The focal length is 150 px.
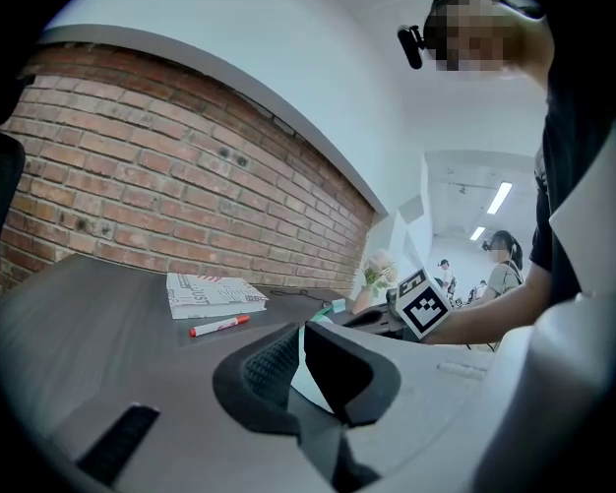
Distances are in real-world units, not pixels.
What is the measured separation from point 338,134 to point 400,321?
0.74 meters

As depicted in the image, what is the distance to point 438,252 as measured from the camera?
11.708 ft

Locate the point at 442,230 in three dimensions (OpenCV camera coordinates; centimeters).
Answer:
(399.7, -47.1, 358.2)

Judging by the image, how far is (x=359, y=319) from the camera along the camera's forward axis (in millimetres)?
273

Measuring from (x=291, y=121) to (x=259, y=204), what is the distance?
0.36 m

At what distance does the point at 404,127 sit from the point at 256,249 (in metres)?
1.92

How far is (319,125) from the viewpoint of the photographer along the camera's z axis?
50.4cm

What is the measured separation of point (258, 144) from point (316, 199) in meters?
0.38

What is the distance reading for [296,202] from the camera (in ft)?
2.23

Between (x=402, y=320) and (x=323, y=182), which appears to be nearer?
(x=402, y=320)

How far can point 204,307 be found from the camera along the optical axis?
0.903 feet

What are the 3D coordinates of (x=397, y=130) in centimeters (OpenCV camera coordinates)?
(83.3, -108.1, 106.7)

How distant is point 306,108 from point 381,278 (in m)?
0.71

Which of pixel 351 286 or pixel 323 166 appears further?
pixel 351 286

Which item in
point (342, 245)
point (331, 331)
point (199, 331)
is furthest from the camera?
point (342, 245)

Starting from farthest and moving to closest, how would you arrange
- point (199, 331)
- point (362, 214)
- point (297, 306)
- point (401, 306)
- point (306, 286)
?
point (362, 214) > point (306, 286) > point (297, 306) > point (199, 331) > point (401, 306)

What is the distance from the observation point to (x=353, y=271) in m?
1.17

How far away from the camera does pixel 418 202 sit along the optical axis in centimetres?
105.6

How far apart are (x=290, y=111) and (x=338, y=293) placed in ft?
3.16

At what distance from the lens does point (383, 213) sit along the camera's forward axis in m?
1.14

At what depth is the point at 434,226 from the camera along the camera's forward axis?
370.3cm

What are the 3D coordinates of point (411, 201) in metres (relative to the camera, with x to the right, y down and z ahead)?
(0.833, -0.364, 1.038)
